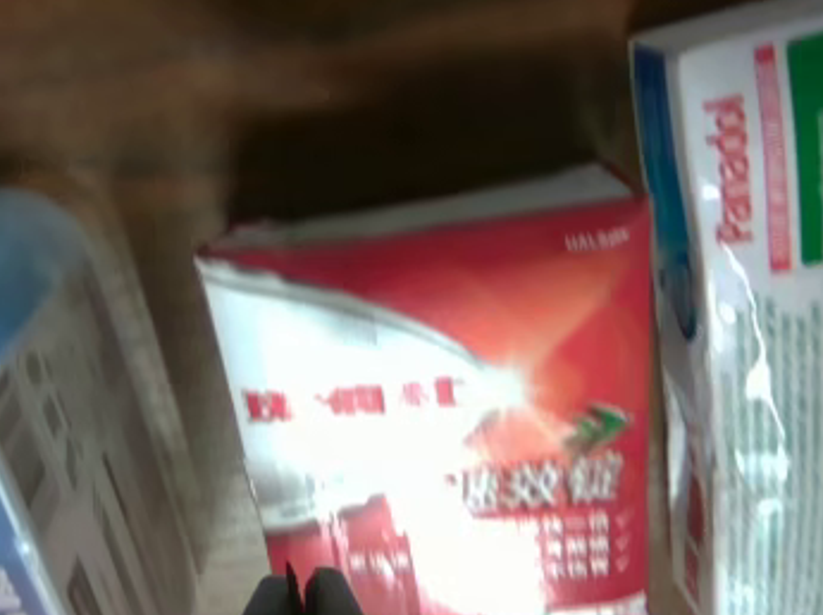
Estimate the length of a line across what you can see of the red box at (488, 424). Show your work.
Real size ≈ 6.7 cm
Opposite edges: (248, 467), (645, 396)
Size in the image = √((645 - 248)² + (467 - 396)²) = 403 px
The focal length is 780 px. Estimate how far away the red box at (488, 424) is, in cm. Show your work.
Distance = focal length · real size / size in the image = 780 · 6.7 / 403 = 13.0 cm
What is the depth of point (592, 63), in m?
0.134
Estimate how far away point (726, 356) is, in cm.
12.7
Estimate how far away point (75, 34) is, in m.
0.137
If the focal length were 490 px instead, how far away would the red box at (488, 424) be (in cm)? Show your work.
Distance = focal length · real size / size in the image = 490 · 6.7 / 403 = 8.1 cm
